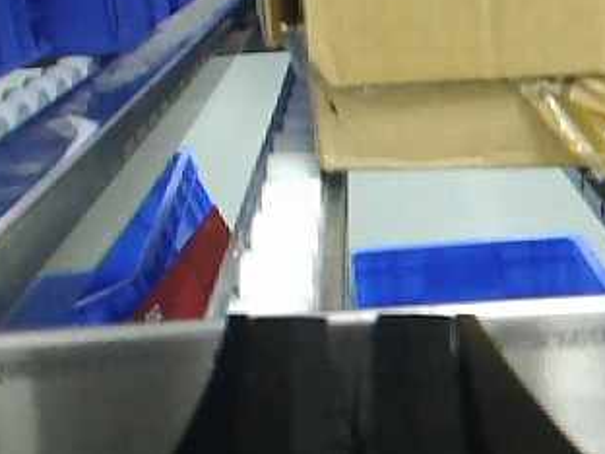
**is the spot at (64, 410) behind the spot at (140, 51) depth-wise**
no

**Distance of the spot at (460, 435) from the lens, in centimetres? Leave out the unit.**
9.5

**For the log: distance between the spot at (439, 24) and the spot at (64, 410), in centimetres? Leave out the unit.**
19.9

